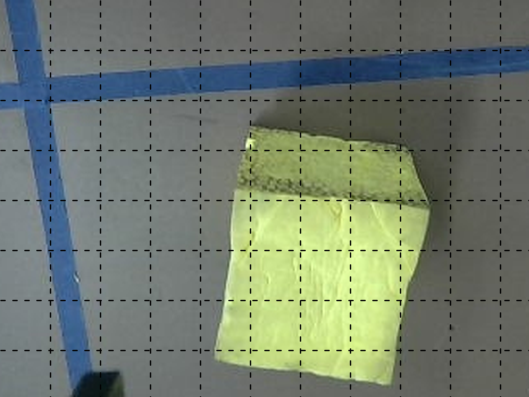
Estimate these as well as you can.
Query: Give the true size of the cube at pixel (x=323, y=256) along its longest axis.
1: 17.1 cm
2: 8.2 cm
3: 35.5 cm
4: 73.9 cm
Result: 2
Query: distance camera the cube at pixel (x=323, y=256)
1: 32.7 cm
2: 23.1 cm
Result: 2
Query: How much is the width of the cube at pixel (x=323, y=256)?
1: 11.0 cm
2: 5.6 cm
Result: 2
